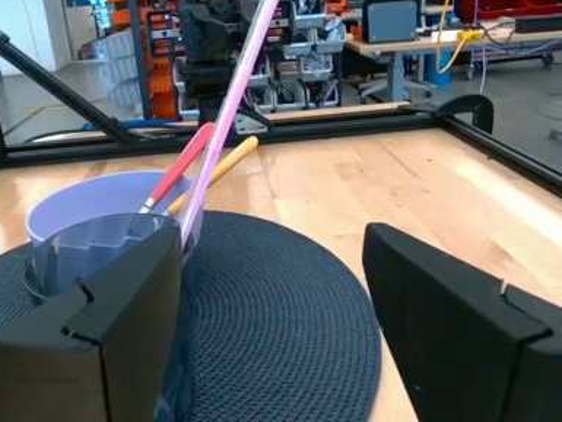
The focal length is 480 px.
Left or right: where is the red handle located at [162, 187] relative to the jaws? Left
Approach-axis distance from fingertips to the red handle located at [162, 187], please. 30.3 centimeters
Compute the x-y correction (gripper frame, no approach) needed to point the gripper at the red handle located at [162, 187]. 6.8 centimeters to the left / 11.8 centimeters down
